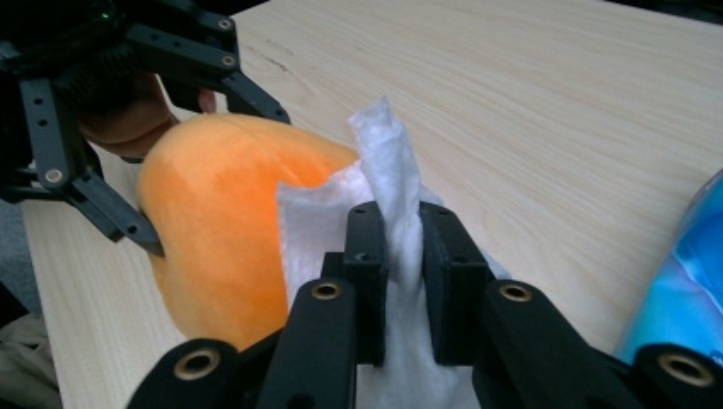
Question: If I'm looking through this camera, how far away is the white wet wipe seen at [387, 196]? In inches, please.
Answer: Around 4.2in

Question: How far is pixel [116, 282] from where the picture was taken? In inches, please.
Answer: Around 9.3in

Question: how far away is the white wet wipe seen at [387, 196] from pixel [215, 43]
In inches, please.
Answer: Around 5.0in

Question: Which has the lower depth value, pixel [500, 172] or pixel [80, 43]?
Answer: Pixel [80, 43]

